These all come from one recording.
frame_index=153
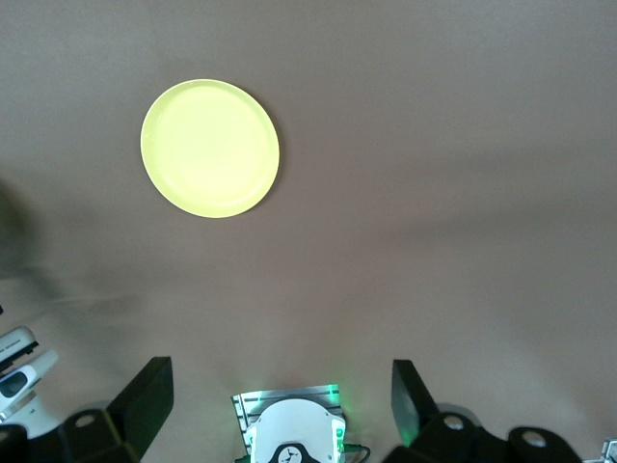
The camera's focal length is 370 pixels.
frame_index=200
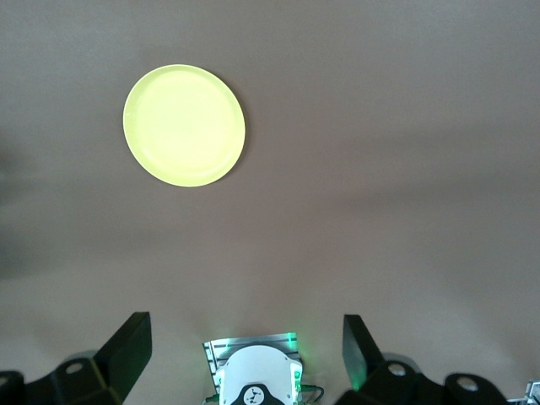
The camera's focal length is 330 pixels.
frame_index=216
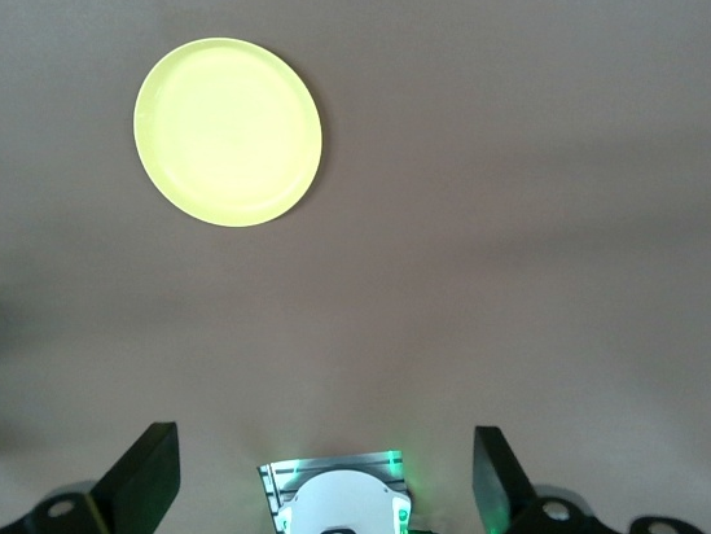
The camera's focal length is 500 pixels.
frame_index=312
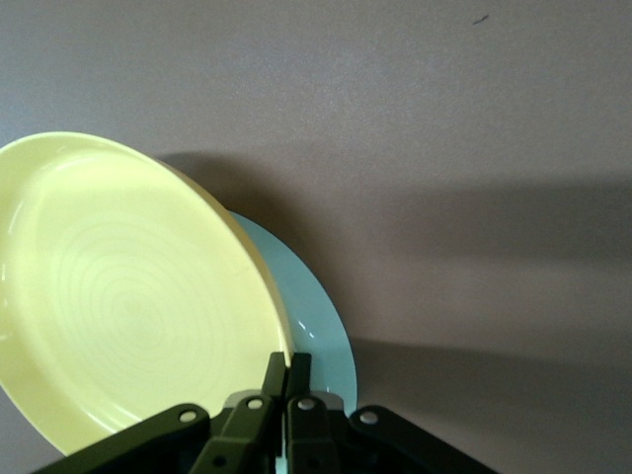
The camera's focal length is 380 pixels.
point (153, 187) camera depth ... 166 millimeters.
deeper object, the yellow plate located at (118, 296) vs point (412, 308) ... The yellow plate located at (118, 296).
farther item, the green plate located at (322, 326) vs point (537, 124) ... The green plate located at (322, 326).
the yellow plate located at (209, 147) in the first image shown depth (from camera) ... 508 millimeters.
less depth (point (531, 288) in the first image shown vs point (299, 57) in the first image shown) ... Point (299, 57) in the first image shown.
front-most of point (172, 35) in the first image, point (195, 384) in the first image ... Point (172, 35) in the first image.
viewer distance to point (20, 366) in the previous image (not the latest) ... 623 millimeters.
